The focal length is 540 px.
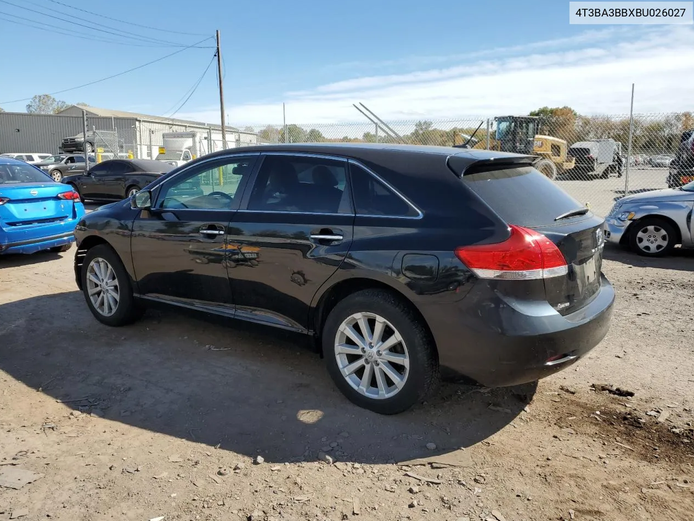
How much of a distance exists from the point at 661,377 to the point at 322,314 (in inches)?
101

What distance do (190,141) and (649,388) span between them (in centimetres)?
2682

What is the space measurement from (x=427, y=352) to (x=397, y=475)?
0.71 meters

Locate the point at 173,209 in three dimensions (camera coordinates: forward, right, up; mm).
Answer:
(4592, -1478, 434)

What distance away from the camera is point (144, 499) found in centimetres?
270

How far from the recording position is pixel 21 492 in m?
2.75

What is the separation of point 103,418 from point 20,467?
60 centimetres

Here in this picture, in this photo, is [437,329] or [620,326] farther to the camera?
[620,326]

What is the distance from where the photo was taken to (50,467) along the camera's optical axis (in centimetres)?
298

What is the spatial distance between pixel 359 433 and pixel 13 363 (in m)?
3.00

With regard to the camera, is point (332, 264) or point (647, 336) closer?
point (332, 264)

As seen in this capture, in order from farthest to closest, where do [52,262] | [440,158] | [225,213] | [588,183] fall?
[588,183], [52,262], [225,213], [440,158]

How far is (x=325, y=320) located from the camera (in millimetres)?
3727

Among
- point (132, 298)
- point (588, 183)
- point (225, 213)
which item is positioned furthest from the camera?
point (588, 183)

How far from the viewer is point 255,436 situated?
3.27m

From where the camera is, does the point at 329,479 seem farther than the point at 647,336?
No

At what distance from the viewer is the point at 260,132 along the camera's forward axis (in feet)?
57.3

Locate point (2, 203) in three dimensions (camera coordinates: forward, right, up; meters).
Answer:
(7.43, -4.74, 0.78)

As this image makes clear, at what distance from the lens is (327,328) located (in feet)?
11.8

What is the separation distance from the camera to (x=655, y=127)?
1287cm

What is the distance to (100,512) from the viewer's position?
8.54ft

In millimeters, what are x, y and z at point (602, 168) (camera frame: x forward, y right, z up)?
(21265, 10038, 3606)

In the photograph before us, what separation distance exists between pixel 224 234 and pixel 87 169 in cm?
1827
